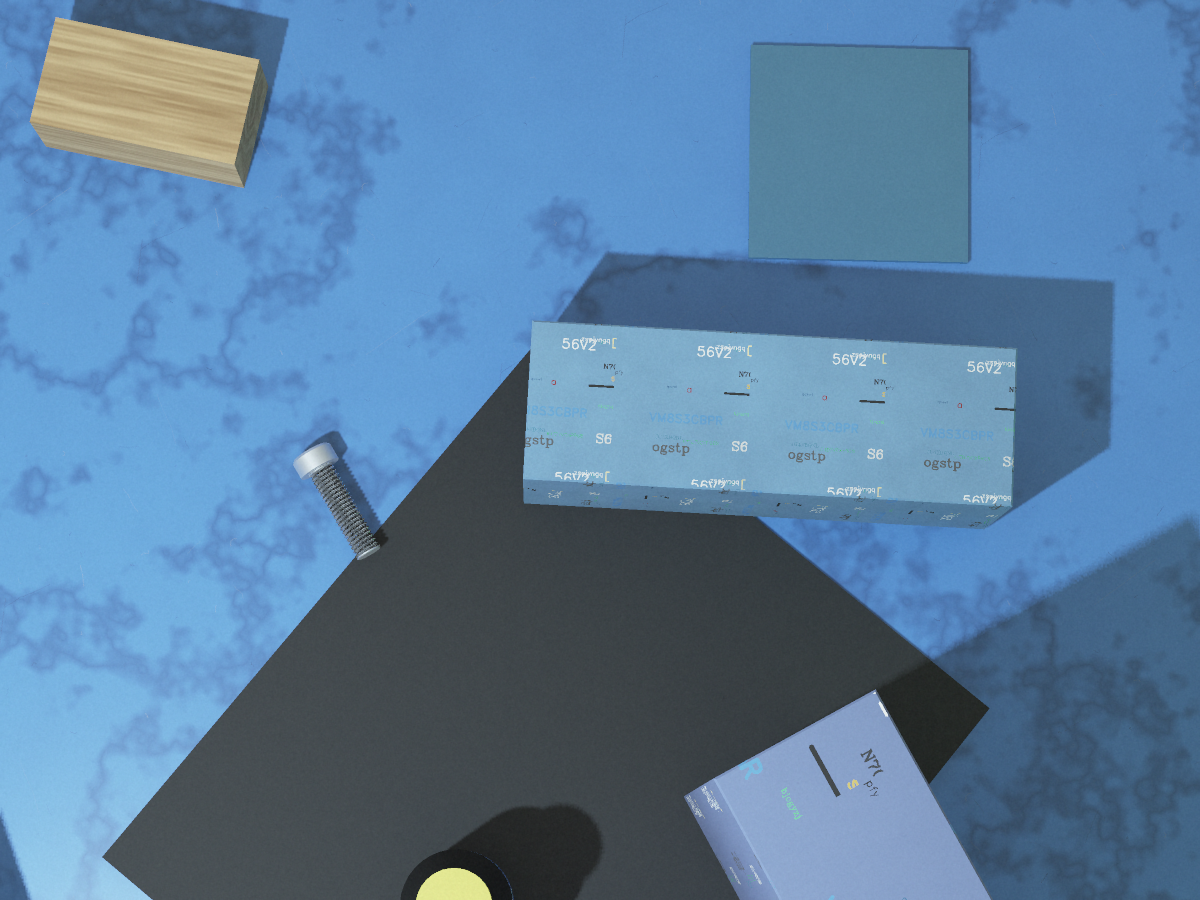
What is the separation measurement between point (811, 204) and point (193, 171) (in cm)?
27.5

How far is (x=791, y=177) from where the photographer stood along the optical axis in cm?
124.6

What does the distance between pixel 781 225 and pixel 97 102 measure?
305 millimetres

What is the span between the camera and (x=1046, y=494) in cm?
122.9

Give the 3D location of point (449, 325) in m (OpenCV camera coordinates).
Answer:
(-0.067, -0.055, 1.235)

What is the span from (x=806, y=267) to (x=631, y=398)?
5.26 inches

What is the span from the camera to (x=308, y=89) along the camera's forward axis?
1.25 metres

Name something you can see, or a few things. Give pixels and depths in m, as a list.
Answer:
- block (149, 102): 1.205 m
- tile (858, 154): 1.248 m

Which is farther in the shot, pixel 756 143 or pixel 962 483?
pixel 756 143

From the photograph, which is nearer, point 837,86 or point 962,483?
point 962,483

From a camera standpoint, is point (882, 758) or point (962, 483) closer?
point (882, 758)

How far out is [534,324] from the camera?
3.797 ft

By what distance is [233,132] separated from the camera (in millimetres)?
1204

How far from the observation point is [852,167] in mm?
1247

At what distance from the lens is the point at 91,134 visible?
3.946 ft

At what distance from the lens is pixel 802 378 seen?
1.16m

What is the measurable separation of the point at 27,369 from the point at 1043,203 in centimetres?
45.9

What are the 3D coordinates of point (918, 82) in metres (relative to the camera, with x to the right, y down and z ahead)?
(0.144, -0.166, 1.254)
